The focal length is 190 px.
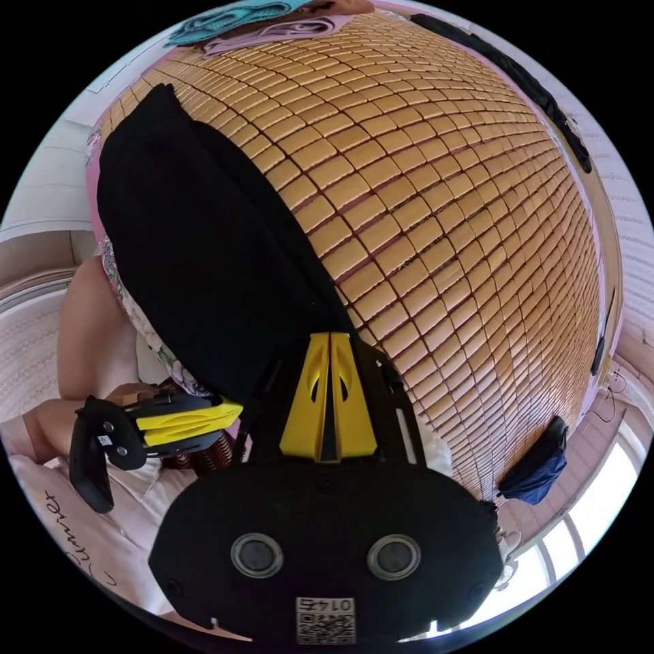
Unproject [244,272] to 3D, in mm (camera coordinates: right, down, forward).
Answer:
(-76, -57, 159)

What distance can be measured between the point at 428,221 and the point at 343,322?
137 mm

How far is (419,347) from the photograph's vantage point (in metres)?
0.195

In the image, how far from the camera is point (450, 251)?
0.545 feet

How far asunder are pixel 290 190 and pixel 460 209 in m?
0.180

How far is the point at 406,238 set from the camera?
16.2cm

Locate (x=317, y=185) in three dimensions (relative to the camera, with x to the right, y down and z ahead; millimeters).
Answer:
(-10, -136, 144)

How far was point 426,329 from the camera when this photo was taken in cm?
19.0

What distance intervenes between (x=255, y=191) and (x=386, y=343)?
0.196m

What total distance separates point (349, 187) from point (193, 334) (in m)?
0.218

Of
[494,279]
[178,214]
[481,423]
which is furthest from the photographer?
[481,423]

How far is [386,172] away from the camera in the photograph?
141mm

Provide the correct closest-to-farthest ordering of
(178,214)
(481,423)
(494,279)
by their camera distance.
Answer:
(178,214)
(494,279)
(481,423)

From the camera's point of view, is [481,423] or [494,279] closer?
[494,279]

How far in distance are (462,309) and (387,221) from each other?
13.0cm

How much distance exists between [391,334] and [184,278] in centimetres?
22.1

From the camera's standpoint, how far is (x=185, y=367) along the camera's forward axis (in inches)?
7.70

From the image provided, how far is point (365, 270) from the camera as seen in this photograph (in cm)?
16.9

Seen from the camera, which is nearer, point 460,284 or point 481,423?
point 460,284

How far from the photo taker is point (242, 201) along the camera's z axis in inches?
5.45

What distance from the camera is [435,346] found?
0.196 meters

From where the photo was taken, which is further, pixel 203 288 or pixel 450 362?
pixel 450 362

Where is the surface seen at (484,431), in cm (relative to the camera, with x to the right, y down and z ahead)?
(27.9, 17.4, 24.4)
